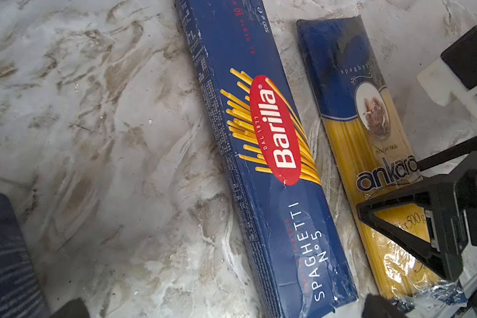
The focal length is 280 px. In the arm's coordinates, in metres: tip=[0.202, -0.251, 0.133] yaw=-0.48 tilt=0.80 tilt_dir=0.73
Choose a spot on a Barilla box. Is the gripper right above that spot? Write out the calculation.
Barilla box: pixel (294, 247)
Where the gripper would land: (172, 271)
Error right in the picture ≈ 0.081 m
Error up in the picture ≈ 0.015 m
Picture right, in the arm's axes = (cos(yaw), sin(yaw)) = (cos(-0.48), sin(-0.48)) = (0.887, -0.462)
Picture up, in the arm's axes = (-sin(yaw), cos(yaw)) = (0.462, 0.887)
Move = error right × picture right + error up × picture up = 0.081 × (0.887, -0.462) + 0.015 × (0.462, 0.887) = (0.079, -0.024) m
Target = tip + move = (0.202, -0.251) + (0.079, -0.024) = (0.281, -0.275) m
Distance to move = √(0.079² + (-0.024)²) = 0.083 m
Lined up (within 0.02 m)? 0.083 ≥ 0.02, so no
